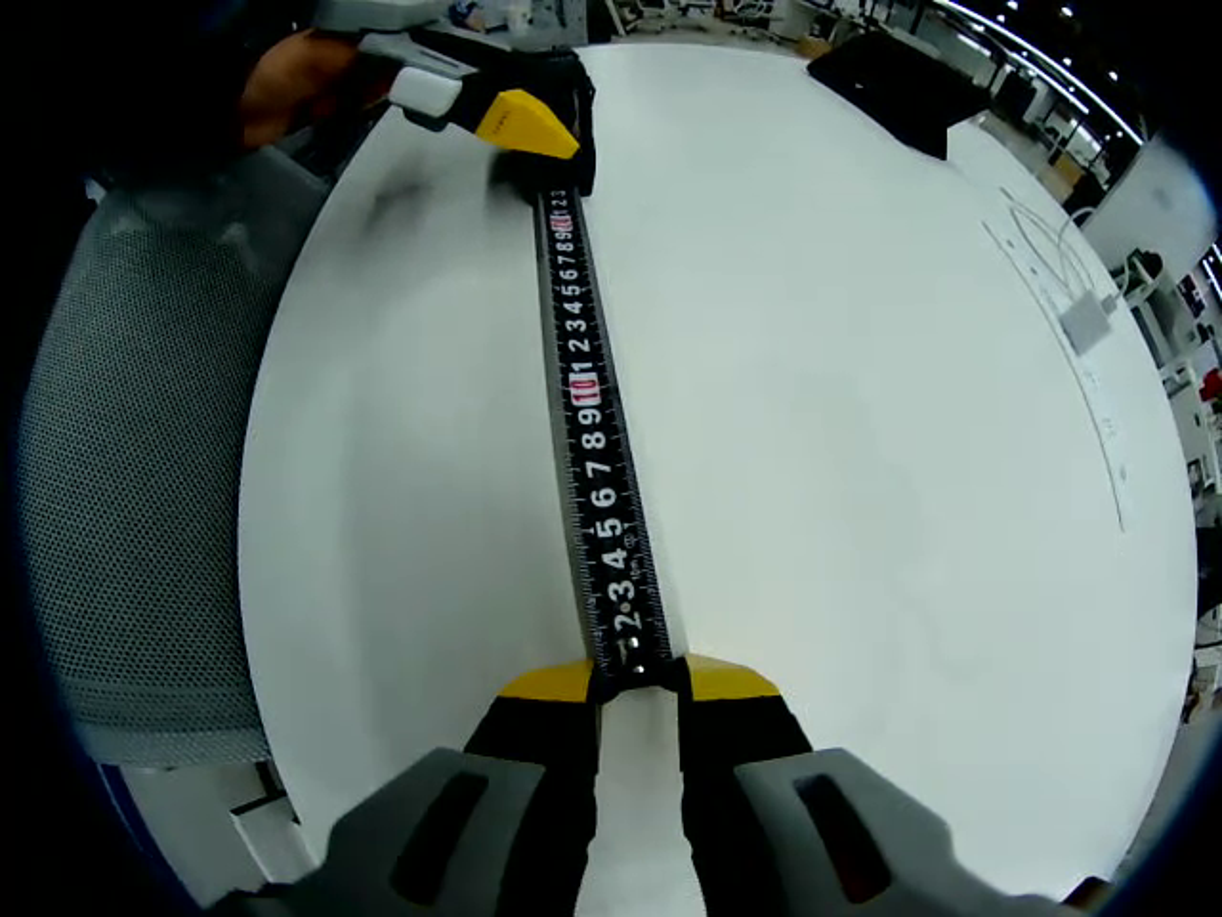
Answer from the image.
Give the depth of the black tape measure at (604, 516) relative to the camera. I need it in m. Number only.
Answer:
0.124
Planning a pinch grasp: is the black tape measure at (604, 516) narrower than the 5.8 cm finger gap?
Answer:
yes
